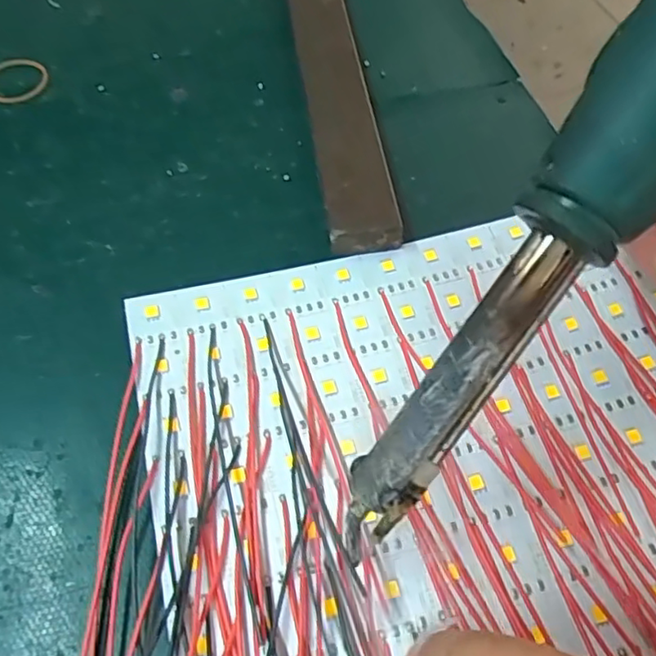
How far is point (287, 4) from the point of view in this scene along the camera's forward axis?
32.9 cm

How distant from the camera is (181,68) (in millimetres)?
320

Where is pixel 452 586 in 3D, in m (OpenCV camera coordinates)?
(0.039, 0.081, 0.195)

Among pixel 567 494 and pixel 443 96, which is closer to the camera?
pixel 567 494

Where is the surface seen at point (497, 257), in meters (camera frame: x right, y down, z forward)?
(0.071, -0.029, 0.258)

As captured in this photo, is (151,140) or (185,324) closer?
(185,324)

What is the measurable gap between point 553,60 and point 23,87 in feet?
5.343

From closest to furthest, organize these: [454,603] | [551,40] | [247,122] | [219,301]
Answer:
[454,603] < [219,301] < [247,122] < [551,40]

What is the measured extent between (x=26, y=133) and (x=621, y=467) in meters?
0.294

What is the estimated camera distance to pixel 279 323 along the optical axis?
9.55 inches

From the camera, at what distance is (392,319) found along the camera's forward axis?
0.245 m

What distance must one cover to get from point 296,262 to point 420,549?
0.121 metres

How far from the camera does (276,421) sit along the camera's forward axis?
0.222m

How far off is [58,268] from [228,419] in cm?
10.1

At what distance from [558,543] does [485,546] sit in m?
0.023

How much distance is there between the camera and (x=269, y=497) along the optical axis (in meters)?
0.208

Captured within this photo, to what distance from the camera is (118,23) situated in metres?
0.334

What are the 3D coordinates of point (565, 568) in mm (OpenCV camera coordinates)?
(75, 76, 197)

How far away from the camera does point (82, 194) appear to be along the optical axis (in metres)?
0.277

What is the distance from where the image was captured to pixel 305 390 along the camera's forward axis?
22.8 centimetres

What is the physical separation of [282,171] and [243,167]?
0.75 inches

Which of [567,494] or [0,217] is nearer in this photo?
[567,494]

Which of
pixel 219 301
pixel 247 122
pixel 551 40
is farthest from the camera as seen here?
pixel 551 40
